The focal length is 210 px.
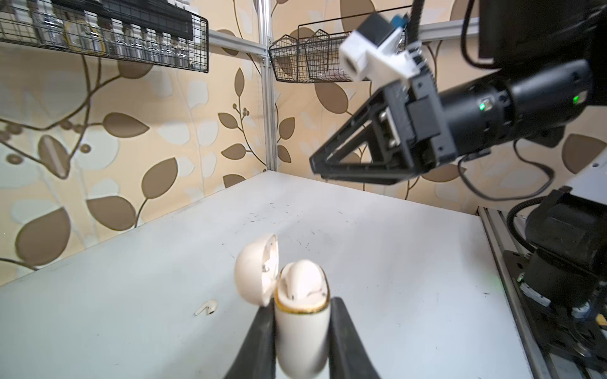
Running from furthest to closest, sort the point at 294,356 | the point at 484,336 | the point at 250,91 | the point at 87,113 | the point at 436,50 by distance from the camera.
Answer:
the point at 250,91 > the point at 436,50 > the point at 87,113 > the point at 484,336 > the point at 294,356

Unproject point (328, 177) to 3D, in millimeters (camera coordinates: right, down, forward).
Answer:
(23, -10, 195)

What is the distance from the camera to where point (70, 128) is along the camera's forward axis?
400mm

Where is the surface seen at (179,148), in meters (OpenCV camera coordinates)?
(-0.341, -0.106, 0.583)

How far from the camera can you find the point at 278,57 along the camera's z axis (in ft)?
2.411

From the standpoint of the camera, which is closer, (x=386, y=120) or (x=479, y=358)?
(x=386, y=120)

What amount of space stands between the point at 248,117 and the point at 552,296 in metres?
0.825

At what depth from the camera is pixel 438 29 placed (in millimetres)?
508

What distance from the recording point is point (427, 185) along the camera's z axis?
2.127 feet

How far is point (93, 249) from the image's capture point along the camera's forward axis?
16.87 inches

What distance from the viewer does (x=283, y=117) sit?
0.845m

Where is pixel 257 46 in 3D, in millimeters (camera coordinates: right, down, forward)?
(-156, -456, 722)

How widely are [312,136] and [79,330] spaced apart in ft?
2.357

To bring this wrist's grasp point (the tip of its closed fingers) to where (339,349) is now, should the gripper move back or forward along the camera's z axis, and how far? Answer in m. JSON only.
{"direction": "back", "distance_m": 0.026}

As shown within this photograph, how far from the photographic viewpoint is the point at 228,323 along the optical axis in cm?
28.7

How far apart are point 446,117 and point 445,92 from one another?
24 millimetres

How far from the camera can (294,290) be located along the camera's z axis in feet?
0.261

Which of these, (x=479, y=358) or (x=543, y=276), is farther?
(x=543, y=276)

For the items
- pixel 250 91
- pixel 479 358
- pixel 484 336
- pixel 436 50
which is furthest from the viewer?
pixel 250 91

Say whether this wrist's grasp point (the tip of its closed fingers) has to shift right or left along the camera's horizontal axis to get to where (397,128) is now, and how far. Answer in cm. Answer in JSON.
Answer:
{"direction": "right", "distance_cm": 7.0}

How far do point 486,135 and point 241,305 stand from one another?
340 millimetres

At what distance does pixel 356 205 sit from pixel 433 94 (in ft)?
1.506

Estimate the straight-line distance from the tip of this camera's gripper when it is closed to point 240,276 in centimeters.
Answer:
3.2

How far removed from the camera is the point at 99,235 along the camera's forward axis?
0.465 metres

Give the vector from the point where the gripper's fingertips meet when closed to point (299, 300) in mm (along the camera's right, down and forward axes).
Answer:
(0, -13, -16)

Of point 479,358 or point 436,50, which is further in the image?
point 436,50

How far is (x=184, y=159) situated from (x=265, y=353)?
25.13 inches
